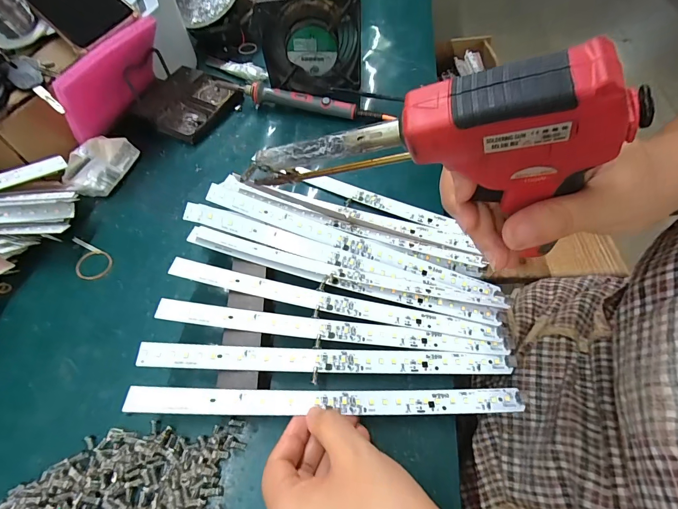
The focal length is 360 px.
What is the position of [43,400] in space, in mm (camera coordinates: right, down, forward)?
(-238, 117, 288)

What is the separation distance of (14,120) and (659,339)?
574 millimetres

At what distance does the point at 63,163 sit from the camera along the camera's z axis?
38.1cm

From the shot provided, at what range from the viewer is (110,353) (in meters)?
0.306

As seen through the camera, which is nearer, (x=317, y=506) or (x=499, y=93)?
(x=499, y=93)

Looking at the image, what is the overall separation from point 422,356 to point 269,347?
121 mm

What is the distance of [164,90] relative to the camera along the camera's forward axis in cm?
47.5

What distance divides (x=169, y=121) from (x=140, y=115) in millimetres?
35

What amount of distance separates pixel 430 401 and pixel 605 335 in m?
0.158

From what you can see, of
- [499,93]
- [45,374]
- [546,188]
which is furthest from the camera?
[45,374]

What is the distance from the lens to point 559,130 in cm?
14.3

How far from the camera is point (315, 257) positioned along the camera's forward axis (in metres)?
0.332

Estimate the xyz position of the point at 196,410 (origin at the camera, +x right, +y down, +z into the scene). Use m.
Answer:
(-0.101, 0.110, 0.253)

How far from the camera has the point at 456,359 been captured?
28.2 centimetres

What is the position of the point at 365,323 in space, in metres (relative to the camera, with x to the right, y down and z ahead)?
(0.022, 0.057, 0.298)

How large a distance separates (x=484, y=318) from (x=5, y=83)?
52.3 centimetres

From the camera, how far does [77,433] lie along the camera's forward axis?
272 millimetres

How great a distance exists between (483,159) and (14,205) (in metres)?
0.418

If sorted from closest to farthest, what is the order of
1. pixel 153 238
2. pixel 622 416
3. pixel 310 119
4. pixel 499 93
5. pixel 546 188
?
pixel 499 93
pixel 546 188
pixel 622 416
pixel 153 238
pixel 310 119

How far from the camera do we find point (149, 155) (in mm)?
443

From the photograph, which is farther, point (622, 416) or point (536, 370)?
point (536, 370)

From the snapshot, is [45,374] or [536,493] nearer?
[536,493]

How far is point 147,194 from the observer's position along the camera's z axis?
413 mm
